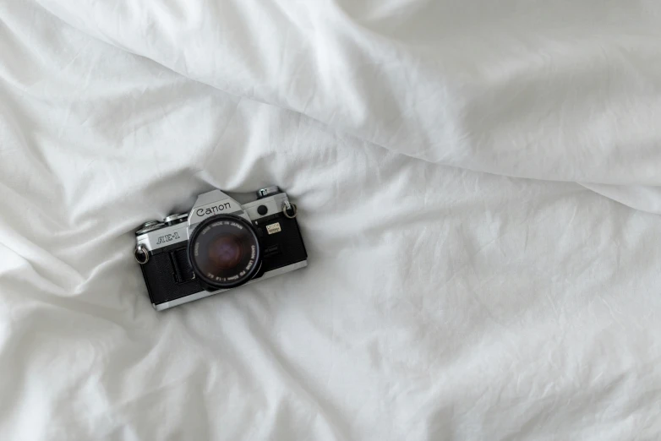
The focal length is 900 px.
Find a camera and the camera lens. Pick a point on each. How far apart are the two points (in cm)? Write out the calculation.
Camera: pixel (218, 247), depth ≈ 75.6 cm
Camera lens: pixel (224, 252), depth ≈ 75.6 cm
Offset in the image plane ≈ 0.7 cm
Depth offset = 75.6 − 75.6 = 0.0 cm
Straight-line distance = √(offset in the image plane² + depth offset²) = √(0.7² + 0.0²) = 0.7 cm
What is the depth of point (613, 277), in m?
0.77
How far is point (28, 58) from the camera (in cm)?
77.8
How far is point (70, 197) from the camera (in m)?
0.77
